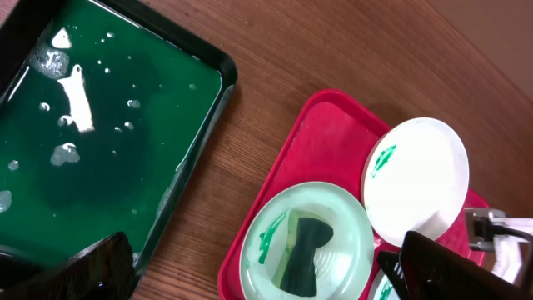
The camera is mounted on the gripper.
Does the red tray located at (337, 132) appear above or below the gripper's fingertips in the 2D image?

above

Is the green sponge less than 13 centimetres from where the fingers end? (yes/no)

no

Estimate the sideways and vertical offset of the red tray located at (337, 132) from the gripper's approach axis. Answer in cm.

9.4 to the right; 6.5 down

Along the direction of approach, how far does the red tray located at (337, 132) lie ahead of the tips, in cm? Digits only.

26.6

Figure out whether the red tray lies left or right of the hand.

right

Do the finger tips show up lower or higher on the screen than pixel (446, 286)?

higher

